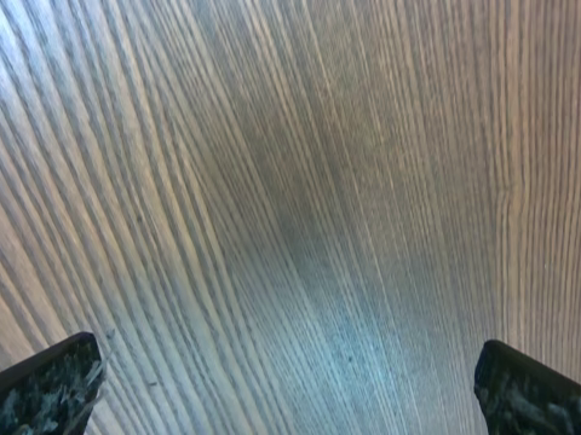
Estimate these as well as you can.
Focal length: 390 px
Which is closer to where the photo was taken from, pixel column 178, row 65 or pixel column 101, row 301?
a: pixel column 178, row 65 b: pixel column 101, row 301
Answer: a
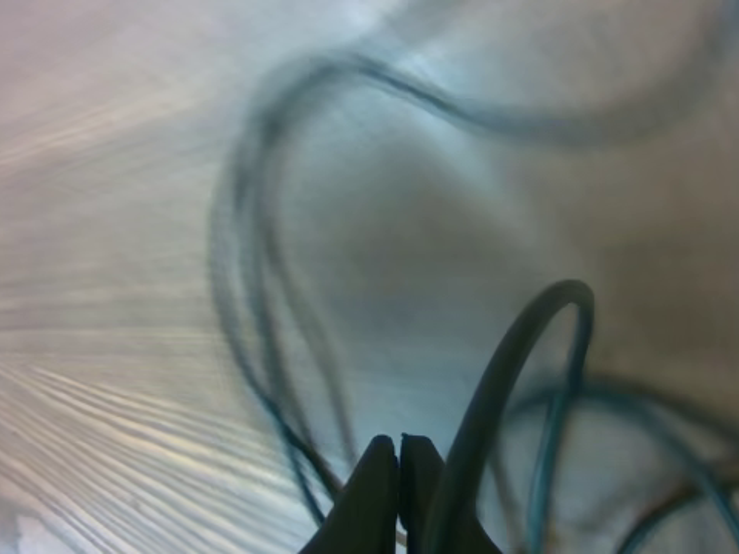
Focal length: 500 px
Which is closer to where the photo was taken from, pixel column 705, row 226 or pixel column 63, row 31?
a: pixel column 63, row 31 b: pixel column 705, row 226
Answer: b
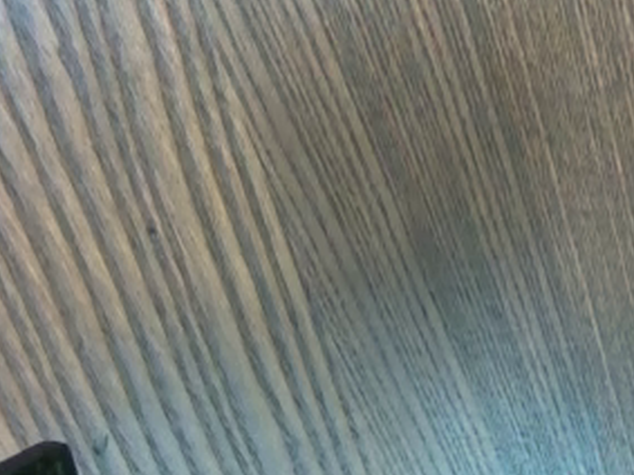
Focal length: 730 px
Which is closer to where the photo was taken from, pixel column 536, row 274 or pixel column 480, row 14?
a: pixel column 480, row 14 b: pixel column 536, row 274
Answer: a
